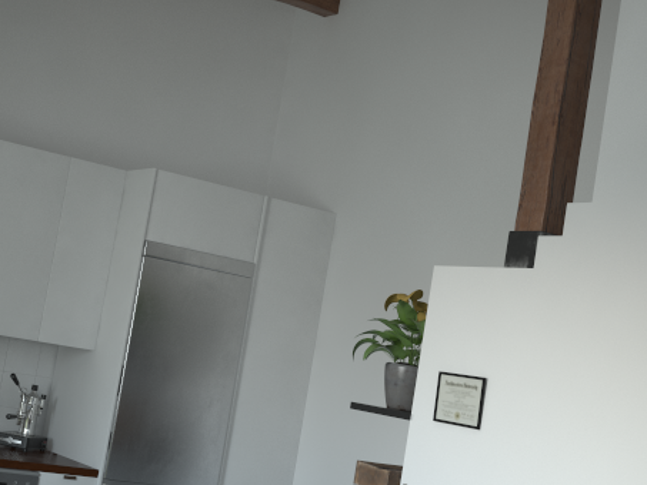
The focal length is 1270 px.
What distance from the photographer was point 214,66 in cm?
705

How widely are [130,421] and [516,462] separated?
2258 mm

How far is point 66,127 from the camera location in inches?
258

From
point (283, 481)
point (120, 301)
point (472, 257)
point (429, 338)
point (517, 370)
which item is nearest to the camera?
point (517, 370)

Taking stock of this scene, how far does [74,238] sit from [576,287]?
9.11 ft

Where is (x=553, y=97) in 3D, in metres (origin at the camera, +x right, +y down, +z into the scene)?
(0.81, -0.51, 4.52)

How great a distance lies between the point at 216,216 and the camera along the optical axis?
6195mm

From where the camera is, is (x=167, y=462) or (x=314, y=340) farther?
(x=314, y=340)

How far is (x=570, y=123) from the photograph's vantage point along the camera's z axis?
4519mm

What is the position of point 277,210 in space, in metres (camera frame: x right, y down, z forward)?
(-0.23, -0.16, 6.40)

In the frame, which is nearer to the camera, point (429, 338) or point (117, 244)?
point (429, 338)

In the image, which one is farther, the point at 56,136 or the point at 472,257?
the point at 56,136

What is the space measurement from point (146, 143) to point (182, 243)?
94 centimetres

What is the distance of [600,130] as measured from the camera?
5.16 meters

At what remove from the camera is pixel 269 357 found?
637 centimetres

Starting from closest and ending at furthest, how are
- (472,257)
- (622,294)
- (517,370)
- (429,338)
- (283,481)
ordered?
1. (622,294)
2. (517,370)
3. (429,338)
4. (472,257)
5. (283,481)

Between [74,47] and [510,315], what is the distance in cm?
317

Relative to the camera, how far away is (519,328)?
4.38 meters

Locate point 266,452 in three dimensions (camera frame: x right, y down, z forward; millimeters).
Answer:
(-289, 1061, 6367)

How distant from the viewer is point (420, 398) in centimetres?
474

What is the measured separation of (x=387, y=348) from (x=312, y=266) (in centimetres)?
153

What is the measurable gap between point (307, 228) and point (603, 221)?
8.34ft

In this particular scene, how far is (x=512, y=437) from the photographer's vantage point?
14.1ft
